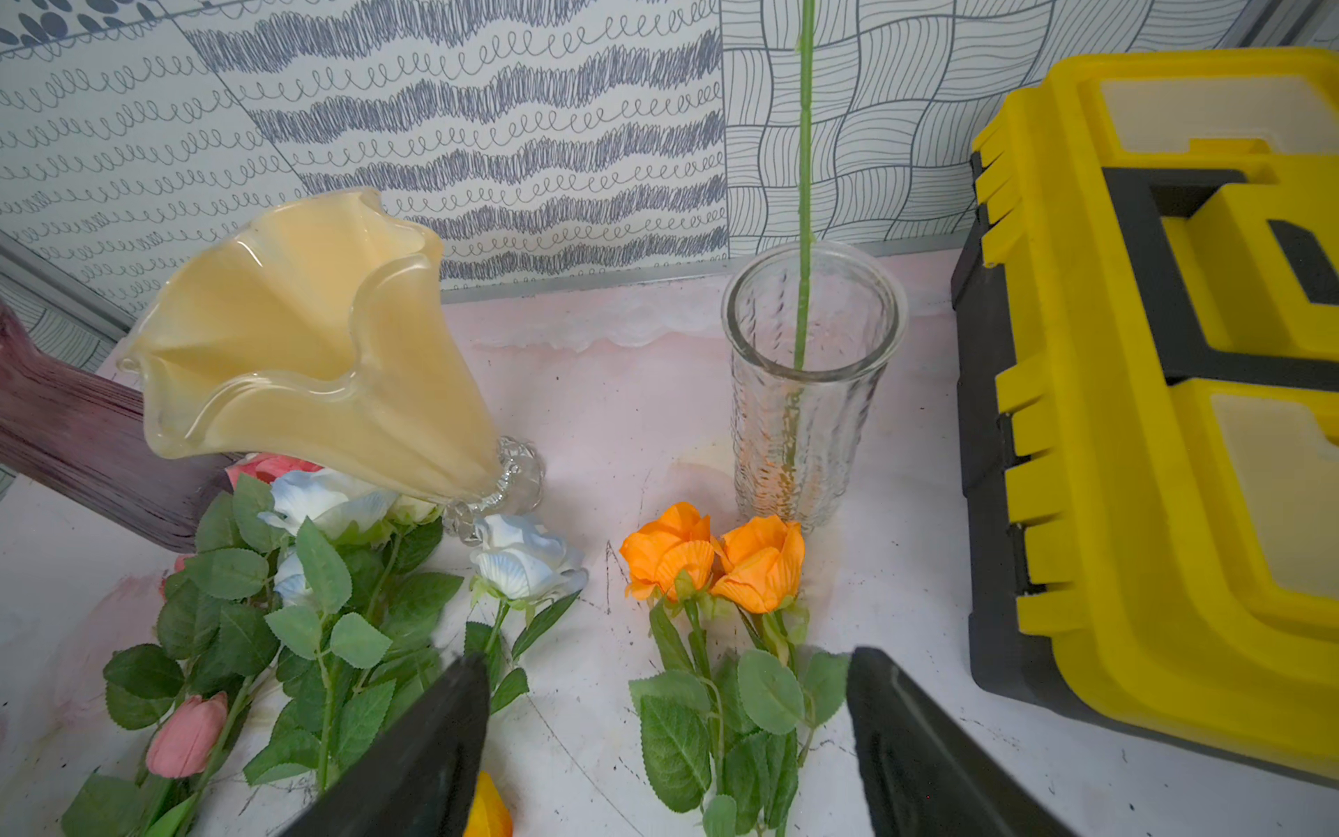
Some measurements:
Edge to edge, the pink bud located at (183, 742) spans 3.4 cm.
The orange tulip located at (764, 547) is approximately 5.1 cm in width.
